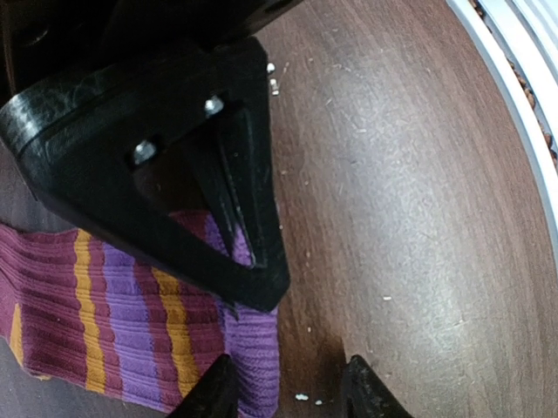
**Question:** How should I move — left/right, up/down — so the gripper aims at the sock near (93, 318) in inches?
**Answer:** Correction is 3.5 inches to the left and 0.0 inches up.

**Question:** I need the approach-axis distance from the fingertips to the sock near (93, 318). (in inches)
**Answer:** Approximately 0.6 inches.

